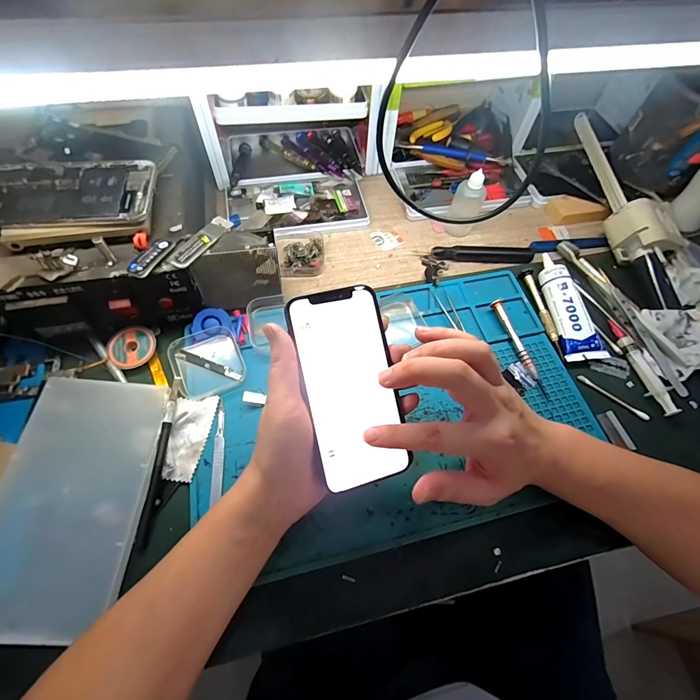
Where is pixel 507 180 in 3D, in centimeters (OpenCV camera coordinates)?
(22.3, -24.0, 51.3)

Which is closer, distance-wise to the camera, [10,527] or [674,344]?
[10,527]

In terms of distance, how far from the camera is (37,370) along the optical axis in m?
0.347

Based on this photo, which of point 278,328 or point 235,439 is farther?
point 235,439

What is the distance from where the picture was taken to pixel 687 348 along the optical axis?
382 mm

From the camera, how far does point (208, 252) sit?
320 mm

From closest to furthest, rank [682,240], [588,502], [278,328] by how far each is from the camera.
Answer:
[278,328] → [588,502] → [682,240]

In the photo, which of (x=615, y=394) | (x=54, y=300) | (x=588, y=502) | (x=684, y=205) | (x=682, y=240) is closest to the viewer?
(x=588, y=502)

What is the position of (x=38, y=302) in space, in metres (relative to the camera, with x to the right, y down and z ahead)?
(-0.263, -0.040, 0.306)

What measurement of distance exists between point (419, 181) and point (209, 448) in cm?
43.9

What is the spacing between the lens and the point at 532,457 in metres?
0.256

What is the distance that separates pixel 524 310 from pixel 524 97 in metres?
0.301

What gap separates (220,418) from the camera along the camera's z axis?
0.336 metres

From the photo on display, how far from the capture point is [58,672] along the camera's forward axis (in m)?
0.205

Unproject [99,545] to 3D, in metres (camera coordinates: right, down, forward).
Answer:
(-0.190, 0.149, 0.276)

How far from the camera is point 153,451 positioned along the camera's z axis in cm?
30.5

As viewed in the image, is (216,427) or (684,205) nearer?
(216,427)

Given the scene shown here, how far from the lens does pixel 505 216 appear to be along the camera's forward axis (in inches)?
19.35

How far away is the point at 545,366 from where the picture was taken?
1.240ft

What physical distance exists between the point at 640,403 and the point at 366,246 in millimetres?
337

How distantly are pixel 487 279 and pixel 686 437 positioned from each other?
0.800 ft

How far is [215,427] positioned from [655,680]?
1.184m

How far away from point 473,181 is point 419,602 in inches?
16.44
